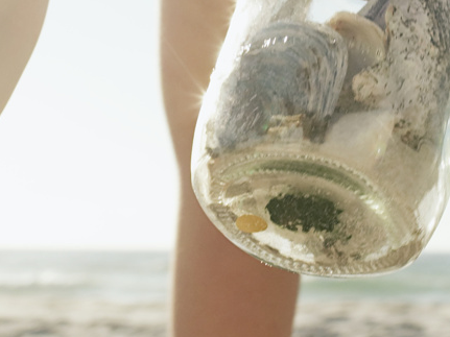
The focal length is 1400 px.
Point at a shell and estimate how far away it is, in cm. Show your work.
Position in the image: (283, 83)
Endpoints: (217, 138), (338, 37)
Apparent size = sqrt((338 - 217)**2 + (138 - 37)**2) = 158 px
True size ~ 5.6 cm
Distance from the camera = focal length * true size / apparent size = 1400 * 5.6 / 158 = 49.6 cm
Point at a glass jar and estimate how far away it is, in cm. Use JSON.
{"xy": [350, 65], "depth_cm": 50.4}
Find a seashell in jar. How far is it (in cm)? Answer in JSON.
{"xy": [416, 49], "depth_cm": 52.6}
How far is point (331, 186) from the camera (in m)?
0.491
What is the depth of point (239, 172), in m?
0.499
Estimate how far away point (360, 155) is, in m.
0.486
